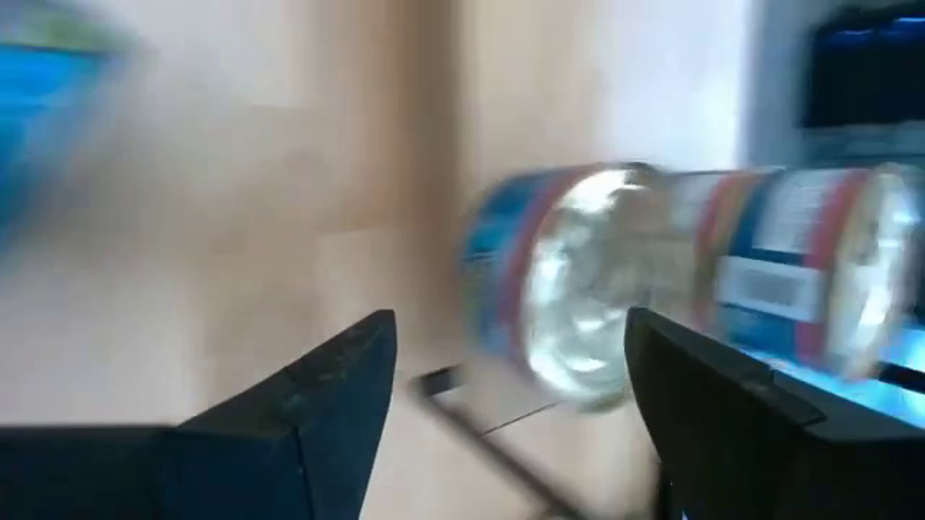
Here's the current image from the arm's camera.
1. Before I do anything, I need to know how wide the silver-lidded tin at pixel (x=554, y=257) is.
It's about 7.3 centimetres across.
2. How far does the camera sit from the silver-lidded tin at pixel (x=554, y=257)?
16.3 centimetres from the camera.
